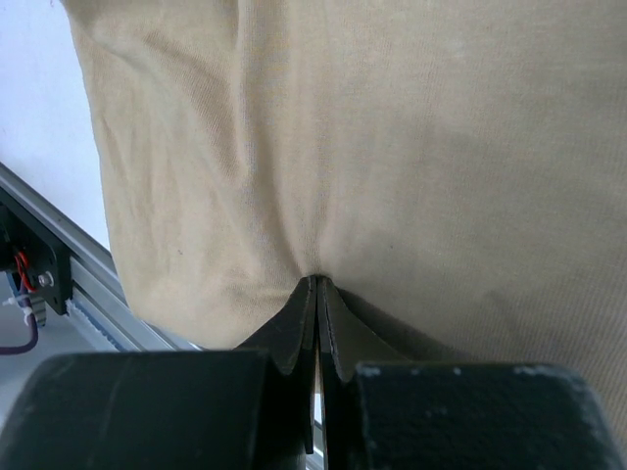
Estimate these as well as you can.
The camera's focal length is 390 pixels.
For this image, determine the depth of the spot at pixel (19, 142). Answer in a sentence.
The spot at pixel (19, 142) appears at a camera distance of 12.2 in.

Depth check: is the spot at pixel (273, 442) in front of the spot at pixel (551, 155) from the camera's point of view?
Yes

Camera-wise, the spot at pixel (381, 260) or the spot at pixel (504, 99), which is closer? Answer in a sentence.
Of the spot at pixel (381, 260) and the spot at pixel (504, 99), the one in front from the camera's view is the spot at pixel (504, 99).

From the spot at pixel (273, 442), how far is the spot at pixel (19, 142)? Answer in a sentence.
The spot at pixel (19, 142) lies at a distance from the spot at pixel (273, 442) of about 14.6 in.

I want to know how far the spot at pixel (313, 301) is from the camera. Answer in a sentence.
Relative to the camera, the spot at pixel (313, 301) sits at a depth of 4.7 in.

